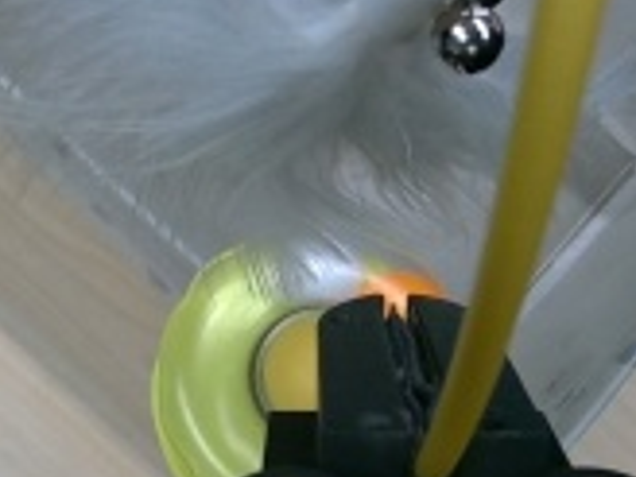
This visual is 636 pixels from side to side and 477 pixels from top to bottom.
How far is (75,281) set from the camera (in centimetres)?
49.1

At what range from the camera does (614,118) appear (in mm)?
534

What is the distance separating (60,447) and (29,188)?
0.153 m

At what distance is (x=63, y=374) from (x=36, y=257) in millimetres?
70

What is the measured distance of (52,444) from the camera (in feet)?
1.546

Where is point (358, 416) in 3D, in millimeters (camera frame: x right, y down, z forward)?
(4, 18, 84)

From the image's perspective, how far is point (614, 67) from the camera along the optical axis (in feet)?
1.659

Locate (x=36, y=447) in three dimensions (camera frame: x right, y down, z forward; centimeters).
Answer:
(-16.0, 11.9, 47.0)

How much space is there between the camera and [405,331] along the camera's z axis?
119 mm

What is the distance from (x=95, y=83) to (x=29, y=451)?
0.704 feet

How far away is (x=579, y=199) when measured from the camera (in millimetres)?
530

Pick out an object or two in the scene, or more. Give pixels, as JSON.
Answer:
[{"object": "white feather", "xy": [219, 40]}]

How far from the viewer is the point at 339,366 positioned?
0.096m

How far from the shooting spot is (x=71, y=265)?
493mm
